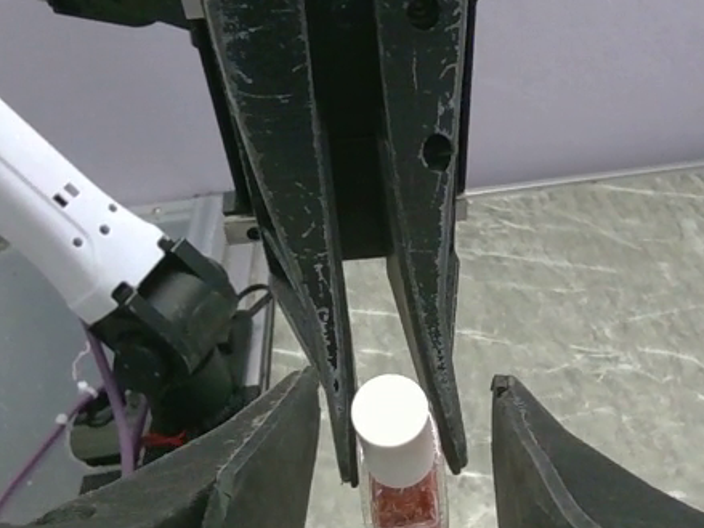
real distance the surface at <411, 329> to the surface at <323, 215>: 3.7 cm
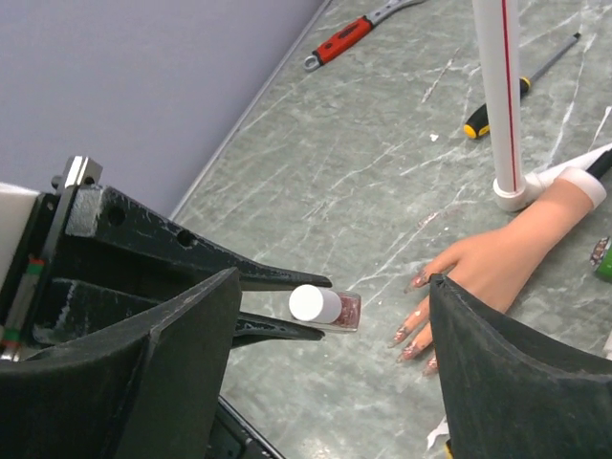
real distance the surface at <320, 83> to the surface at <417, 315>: 43.1 cm
